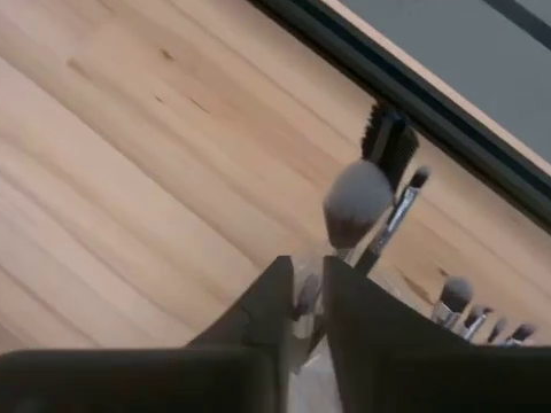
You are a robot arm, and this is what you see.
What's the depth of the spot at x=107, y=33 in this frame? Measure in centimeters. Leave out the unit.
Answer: 23.6
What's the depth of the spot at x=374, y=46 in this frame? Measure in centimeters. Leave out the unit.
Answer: 23.2
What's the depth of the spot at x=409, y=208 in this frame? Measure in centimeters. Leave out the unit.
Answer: 23.4
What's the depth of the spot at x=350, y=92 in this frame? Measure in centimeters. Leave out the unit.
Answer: 24.5
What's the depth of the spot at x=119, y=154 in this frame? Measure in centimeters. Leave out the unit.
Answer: 22.6
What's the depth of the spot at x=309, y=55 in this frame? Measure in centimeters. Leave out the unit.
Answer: 24.6
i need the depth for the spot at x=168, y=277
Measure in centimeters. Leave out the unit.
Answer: 21.7
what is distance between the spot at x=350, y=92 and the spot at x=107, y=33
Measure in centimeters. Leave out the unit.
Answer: 16.0
